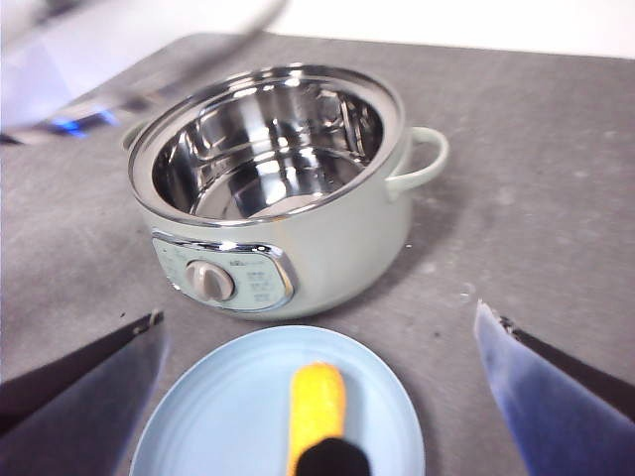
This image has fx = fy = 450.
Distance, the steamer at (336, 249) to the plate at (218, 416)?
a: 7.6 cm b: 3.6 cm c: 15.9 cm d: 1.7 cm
c
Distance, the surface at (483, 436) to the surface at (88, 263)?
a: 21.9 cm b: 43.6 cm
b
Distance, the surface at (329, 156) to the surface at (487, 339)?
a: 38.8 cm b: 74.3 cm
a
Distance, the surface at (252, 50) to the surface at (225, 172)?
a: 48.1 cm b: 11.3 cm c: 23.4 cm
a
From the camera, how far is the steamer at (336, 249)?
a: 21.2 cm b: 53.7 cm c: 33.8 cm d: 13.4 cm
c
